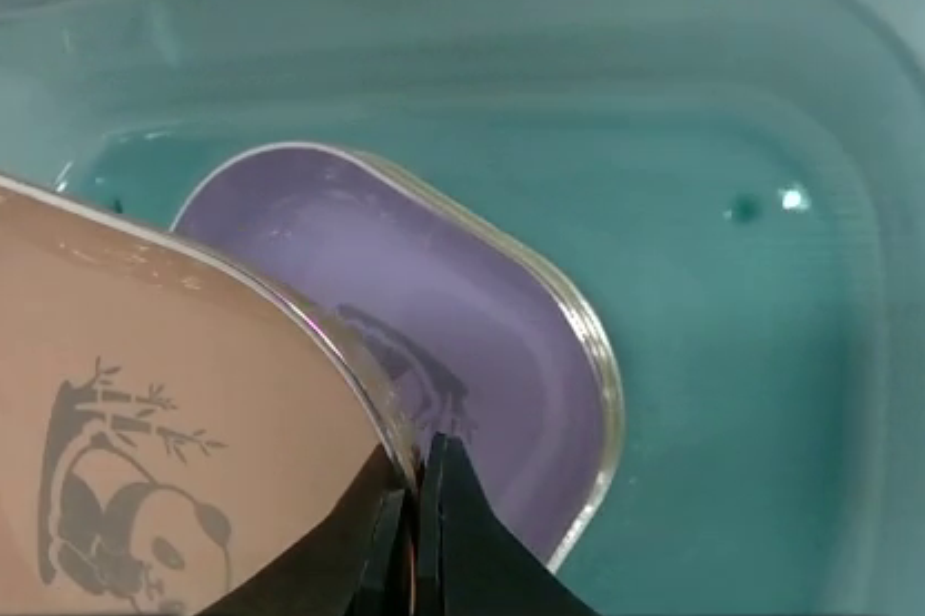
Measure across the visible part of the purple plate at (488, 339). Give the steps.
Actual size: about 14.1 cm
Edges: (253, 149), (613, 471)
Apparent size = sqrt((613 - 253)^2 + (471 - 149)^2) = 483 px
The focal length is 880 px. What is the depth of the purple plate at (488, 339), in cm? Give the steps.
Depth = focal length * actual size / apparent size = 880 * 14.1 / 483 = 25.7 cm
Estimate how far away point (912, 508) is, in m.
0.228
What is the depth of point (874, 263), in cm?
23.0
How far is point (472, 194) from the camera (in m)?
0.278
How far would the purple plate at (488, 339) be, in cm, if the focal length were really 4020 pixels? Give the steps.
Depth = focal length * actual size / apparent size = 4020 * 14.1 / 483 = 117.4 cm
